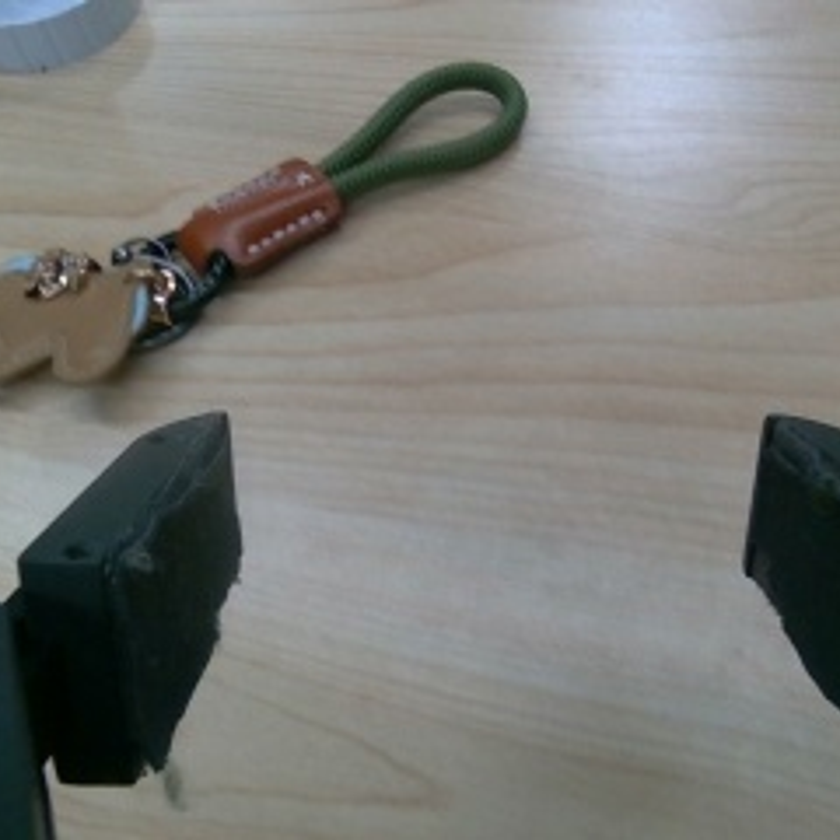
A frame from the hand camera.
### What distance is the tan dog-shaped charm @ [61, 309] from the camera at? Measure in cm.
17.8 cm from the camera.

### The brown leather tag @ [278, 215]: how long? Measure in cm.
Estimated 4.0 cm.

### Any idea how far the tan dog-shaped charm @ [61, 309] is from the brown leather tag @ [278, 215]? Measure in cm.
About 5.6 cm, straight-line.

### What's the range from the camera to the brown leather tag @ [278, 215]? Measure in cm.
Maybe 18.8 cm.

